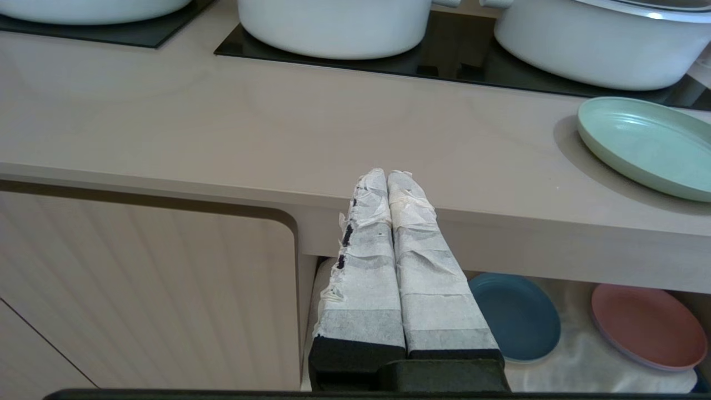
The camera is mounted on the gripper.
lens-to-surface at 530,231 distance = 354 mm
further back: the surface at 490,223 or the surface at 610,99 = The surface at 610,99
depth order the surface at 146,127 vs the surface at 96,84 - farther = The surface at 96,84
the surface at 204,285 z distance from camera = 439 mm
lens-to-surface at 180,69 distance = 488 mm
